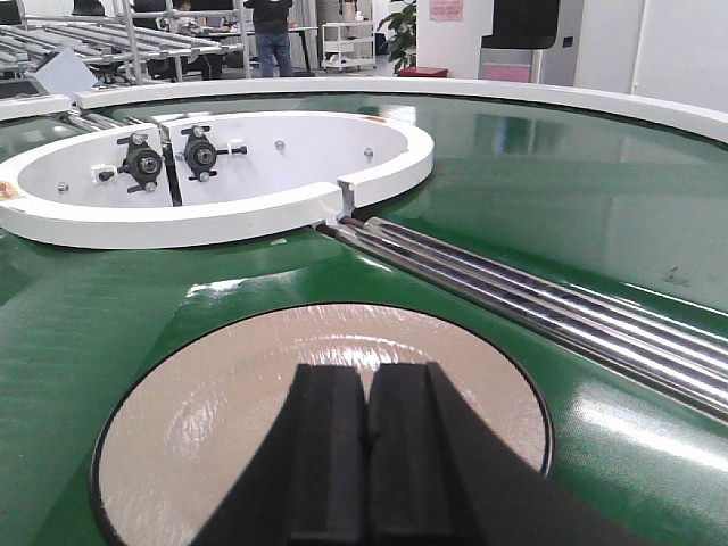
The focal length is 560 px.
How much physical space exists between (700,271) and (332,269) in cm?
33.6

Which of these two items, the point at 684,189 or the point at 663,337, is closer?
the point at 663,337

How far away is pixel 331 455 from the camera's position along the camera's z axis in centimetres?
8.5

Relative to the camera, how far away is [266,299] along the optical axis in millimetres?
494

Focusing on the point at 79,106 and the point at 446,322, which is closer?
the point at 446,322

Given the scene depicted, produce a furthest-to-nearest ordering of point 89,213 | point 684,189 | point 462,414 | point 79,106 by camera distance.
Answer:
point 79,106
point 684,189
point 89,213
point 462,414

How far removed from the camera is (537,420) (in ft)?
0.944

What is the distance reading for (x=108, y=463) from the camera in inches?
10.68

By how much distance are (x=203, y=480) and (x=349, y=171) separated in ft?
2.780

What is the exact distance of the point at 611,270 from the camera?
52.7 cm

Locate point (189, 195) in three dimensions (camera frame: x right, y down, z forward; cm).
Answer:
(-33.4, -11.4, 109.5)

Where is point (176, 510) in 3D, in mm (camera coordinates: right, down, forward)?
(-84, 116, 258)

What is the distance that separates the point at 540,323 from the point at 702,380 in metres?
0.113

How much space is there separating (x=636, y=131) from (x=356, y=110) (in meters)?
0.601

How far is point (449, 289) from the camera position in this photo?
0.506 m

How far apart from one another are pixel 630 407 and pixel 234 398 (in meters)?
0.242

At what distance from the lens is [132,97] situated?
146.4cm

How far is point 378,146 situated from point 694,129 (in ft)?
1.834

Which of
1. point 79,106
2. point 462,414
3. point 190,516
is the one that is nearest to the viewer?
point 462,414

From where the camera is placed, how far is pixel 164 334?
446mm

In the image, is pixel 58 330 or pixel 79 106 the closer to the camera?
pixel 58 330

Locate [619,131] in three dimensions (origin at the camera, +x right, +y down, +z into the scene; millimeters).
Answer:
(470, -225, 1045)

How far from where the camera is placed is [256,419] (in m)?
0.329
